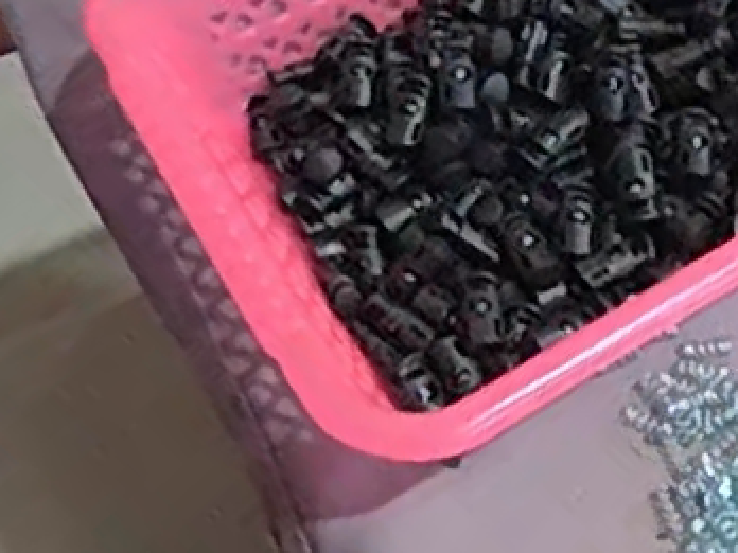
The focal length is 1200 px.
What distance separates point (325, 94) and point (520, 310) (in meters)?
0.120

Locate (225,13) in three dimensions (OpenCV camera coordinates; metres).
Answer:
(-0.051, -0.096, 0.448)

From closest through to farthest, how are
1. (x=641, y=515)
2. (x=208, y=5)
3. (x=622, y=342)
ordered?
(x=622, y=342), (x=641, y=515), (x=208, y=5)

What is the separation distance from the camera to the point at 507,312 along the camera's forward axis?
397mm

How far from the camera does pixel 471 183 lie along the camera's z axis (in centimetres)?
42.4

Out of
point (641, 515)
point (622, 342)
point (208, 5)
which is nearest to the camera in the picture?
point (622, 342)

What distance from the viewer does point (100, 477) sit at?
65.08 inches

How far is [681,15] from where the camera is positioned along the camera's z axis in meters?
0.421

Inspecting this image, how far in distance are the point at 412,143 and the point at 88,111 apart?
5.47 inches

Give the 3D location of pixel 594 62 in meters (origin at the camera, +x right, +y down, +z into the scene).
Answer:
(0.081, -0.077, 0.421)

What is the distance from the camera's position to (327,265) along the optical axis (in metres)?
0.426

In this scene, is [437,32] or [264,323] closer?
[264,323]

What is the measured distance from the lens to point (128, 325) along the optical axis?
1593mm

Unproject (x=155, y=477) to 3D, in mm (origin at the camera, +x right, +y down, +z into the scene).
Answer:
(-268, 259, 1669)

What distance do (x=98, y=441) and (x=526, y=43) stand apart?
1302 mm

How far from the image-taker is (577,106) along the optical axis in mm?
429

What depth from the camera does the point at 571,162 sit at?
42.3cm

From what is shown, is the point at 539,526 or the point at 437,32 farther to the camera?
the point at 437,32

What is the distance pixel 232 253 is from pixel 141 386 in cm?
130.3

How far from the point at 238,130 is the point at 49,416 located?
3.964 ft

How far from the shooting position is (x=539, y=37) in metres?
0.429

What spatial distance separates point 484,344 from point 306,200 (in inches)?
3.65
